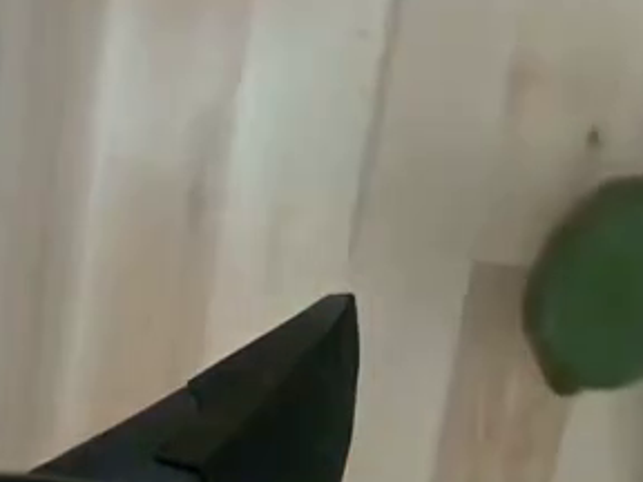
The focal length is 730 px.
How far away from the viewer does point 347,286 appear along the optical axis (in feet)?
0.848

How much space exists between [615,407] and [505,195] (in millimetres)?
93

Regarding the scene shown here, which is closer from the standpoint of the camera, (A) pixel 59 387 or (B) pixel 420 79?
(B) pixel 420 79

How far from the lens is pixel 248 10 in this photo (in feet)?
0.789

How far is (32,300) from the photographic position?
268 mm

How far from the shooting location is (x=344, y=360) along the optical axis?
98 millimetres

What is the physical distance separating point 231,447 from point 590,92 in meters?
0.209

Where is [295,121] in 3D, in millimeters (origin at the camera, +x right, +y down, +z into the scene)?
(-8, -40, 247)

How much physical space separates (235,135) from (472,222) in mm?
86

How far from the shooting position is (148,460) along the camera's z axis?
65 mm

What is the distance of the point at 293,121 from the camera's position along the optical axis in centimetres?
24.7

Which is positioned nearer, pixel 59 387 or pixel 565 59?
pixel 565 59

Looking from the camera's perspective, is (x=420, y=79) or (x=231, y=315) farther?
(x=231, y=315)

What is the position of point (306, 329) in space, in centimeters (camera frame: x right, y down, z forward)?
(-0.1, 1.1, 9.6)

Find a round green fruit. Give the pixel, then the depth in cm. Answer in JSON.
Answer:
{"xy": [621, 282], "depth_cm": 20.8}

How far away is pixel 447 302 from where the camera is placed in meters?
0.257

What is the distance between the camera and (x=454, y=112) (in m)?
0.242
